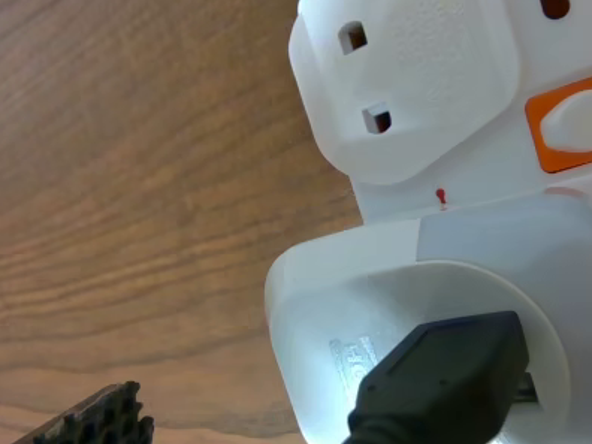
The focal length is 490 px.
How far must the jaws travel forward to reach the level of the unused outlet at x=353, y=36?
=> 4.4 cm
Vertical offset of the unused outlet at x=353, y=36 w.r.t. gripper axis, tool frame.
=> Up 6.6 cm
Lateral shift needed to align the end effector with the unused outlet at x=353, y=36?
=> Left 0.2 cm
